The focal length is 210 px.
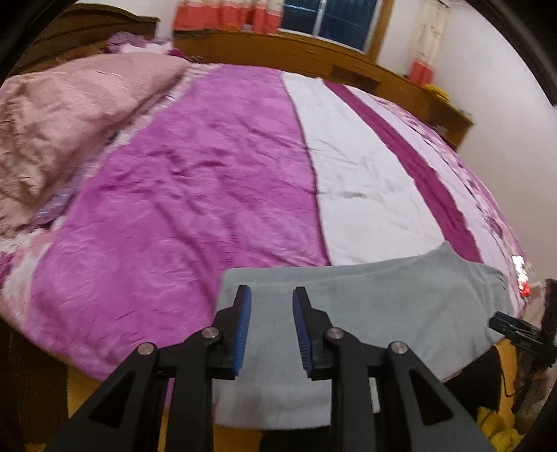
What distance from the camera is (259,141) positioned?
0.417m

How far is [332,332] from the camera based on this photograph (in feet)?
0.247

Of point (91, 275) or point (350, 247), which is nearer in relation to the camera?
point (91, 275)

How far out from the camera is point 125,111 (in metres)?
0.345

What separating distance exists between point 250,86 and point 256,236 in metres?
0.744

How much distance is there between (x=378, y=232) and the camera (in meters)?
0.299

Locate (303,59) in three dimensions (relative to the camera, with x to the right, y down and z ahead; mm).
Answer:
(355, -1835, 1605)

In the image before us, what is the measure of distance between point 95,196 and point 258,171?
268mm

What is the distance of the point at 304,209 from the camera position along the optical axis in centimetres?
30.1

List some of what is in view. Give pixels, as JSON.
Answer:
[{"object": "phone", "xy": [520, 274]}, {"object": "pink quilt", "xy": [52, 121]}]

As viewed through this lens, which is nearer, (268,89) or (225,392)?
(225,392)

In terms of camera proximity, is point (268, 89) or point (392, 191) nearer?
point (392, 191)

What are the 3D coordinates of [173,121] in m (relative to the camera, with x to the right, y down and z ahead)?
(-0.238, -0.287, 0.434)

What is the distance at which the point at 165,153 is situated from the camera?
0.329 metres

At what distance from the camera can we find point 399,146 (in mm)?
568

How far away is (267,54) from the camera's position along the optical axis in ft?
5.146

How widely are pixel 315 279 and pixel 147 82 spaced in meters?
0.654

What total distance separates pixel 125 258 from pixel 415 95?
9.165 feet
